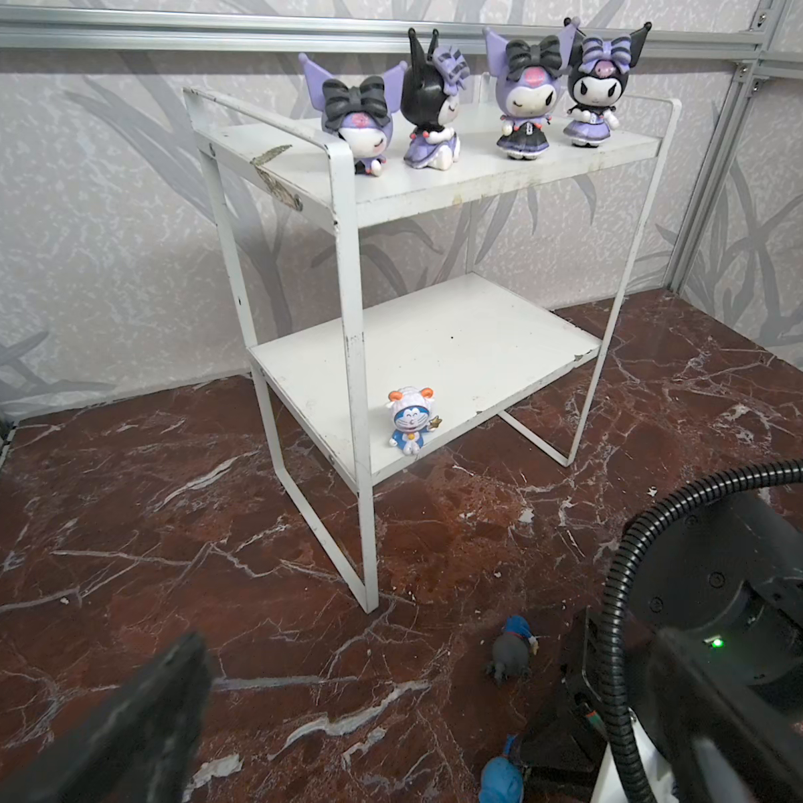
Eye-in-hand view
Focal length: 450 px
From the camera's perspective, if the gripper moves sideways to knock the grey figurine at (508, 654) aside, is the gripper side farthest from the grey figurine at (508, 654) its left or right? left
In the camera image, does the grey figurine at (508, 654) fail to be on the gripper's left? yes
